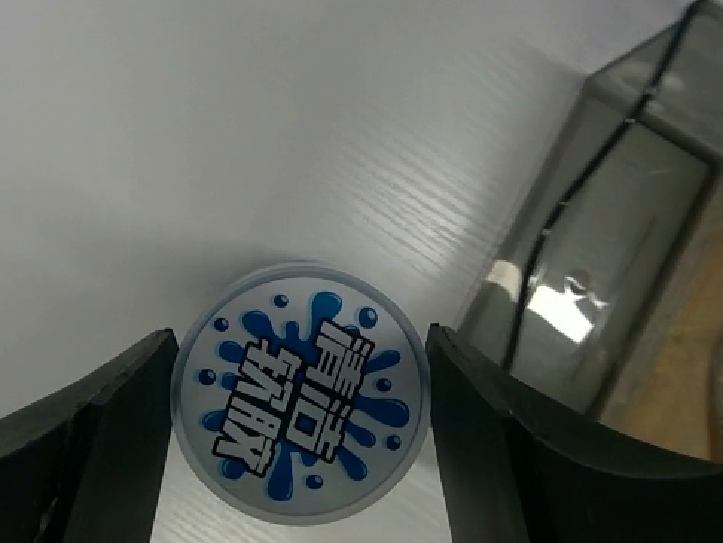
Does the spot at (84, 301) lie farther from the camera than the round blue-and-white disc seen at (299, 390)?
yes

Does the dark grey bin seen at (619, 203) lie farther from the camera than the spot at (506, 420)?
yes

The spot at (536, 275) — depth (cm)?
24.2 centimeters

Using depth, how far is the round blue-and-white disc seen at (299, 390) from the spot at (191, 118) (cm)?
12.8 centimeters

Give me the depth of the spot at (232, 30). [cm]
22.2 centimeters

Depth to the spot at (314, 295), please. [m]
0.144 meters

